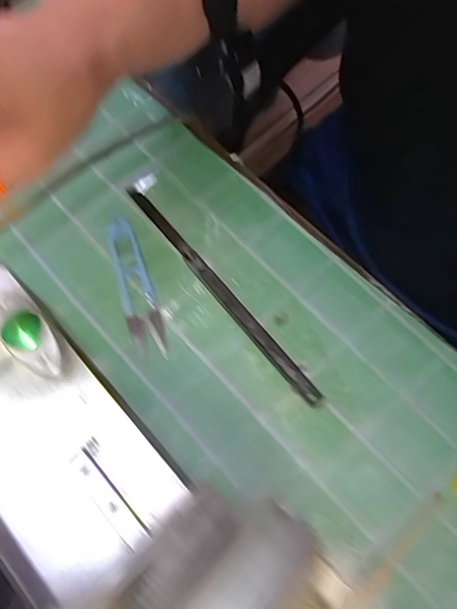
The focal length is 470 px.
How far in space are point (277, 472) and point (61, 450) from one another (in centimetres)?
13.4

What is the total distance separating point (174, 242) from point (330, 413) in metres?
0.156

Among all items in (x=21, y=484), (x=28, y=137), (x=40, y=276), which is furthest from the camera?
(x=40, y=276)

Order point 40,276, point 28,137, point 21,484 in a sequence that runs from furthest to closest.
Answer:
1. point 40,276
2. point 21,484
3. point 28,137

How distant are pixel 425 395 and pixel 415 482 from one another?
0.054 metres

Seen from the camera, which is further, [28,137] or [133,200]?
[133,200]

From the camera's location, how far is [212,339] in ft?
1.046

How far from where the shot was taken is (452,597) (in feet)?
0.890

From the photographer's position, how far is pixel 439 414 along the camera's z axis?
0.307m

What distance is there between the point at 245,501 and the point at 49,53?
10.03 inches

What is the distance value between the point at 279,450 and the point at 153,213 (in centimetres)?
18.6

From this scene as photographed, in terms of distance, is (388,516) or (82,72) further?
(388,516)

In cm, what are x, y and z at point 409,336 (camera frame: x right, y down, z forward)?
(11.8, 2.3, 33.0)

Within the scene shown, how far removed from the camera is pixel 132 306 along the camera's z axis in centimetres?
32.0

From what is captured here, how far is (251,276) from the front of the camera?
1.103 ft

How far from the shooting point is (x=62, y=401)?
0.292 metres

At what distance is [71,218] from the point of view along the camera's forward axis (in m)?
0.336

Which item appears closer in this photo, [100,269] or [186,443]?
[186,443]

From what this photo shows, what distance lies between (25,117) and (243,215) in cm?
18.1

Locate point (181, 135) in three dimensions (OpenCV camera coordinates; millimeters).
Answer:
(-38, -129, 368)

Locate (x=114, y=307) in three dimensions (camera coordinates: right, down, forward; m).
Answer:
(-0.080, 0.003, 0.322)

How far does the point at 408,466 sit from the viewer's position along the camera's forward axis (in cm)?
29.5

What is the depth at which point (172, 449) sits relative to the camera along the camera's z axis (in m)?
0.289
